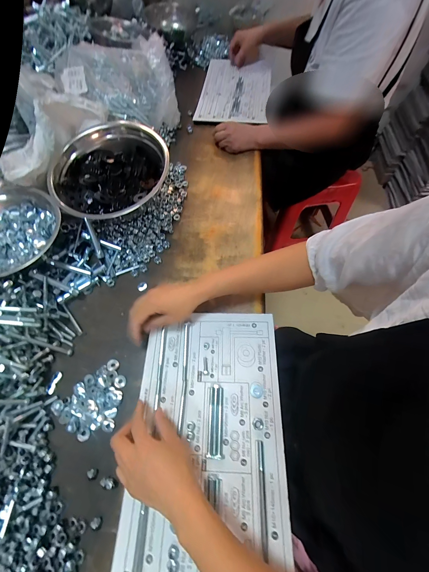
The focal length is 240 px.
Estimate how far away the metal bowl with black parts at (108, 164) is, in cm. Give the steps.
Edge pixels: (48, 173), (167, 173)
True size ≈ 24.9 cm
Size in the image = 167 - 48 = 119 px
Distance = focal length * true size / size in the image = 240 * 24.9 / 119 = 50.2 cm
